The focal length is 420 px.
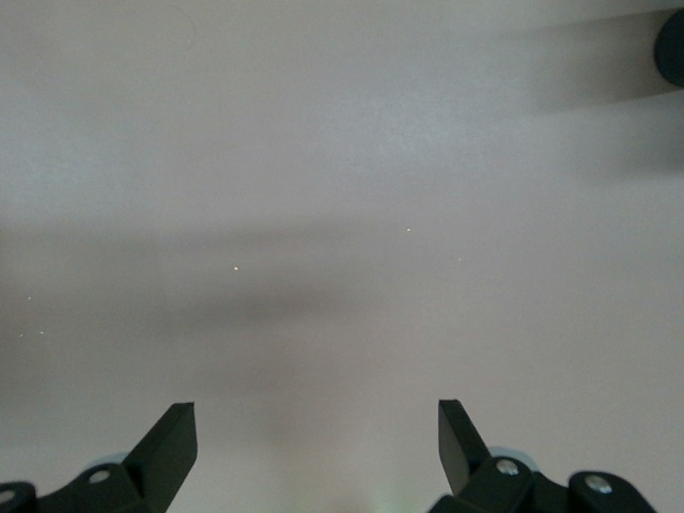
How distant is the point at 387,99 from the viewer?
0.529 meters

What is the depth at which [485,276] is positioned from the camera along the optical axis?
0.571 metres

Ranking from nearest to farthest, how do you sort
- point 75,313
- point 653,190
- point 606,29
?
point 606,29
point 653,190
point 75,313

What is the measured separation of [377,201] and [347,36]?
0.209 m

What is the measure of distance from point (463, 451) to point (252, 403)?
556 mm

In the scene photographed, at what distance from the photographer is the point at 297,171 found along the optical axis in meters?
0.551

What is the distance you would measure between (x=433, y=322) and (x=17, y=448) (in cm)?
67.7

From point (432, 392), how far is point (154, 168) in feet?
1.653

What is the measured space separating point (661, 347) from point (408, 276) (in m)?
0.377

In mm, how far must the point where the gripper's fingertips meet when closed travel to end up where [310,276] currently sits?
418

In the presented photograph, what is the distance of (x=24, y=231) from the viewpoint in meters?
0.578

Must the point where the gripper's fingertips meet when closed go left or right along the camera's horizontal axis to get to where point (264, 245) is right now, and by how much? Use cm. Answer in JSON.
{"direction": "left", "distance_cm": 10.0}

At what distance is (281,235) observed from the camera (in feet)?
1.864

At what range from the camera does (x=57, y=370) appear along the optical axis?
0.619 metres

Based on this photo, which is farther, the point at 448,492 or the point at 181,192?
the point at 448,492

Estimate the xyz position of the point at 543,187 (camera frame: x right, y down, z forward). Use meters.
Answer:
(0.263, -0.094, 0.545)

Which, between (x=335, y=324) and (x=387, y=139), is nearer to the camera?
(x=387, y=139)

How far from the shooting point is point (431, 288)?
0.576m

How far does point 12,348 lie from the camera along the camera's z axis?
0.614m

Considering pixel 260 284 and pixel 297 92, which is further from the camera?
pixel 260 284

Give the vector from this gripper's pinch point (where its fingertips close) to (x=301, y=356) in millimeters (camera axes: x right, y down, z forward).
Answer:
(-51, 83, 439)

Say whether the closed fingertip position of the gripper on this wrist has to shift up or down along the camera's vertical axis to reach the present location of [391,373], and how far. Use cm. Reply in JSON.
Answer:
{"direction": "down", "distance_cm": 10.9}

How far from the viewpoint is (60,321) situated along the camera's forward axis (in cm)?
60.3

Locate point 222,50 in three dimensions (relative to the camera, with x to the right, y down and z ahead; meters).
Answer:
(-0.155, -0.264, 0.523)

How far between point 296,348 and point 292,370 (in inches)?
1.35

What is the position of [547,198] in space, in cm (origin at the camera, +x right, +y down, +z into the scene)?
(27.0, -8.0, 54.8)

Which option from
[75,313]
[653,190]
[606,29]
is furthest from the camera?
[75,313]
